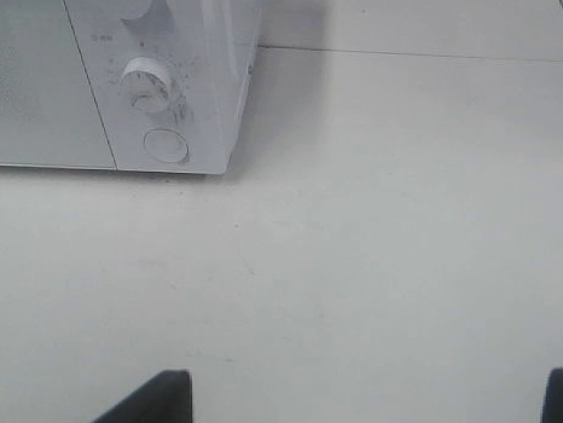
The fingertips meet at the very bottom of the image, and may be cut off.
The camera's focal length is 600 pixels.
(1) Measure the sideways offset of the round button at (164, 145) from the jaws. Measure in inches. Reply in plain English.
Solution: Seen from the wrist camera, the round button at (164, 145) is offset from the fingertips by 6.3 inches to the left.
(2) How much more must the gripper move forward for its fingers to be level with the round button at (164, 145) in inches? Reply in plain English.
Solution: The approach-axis offset between the TCP and the round button at (164, 145) is 15.9 inches.
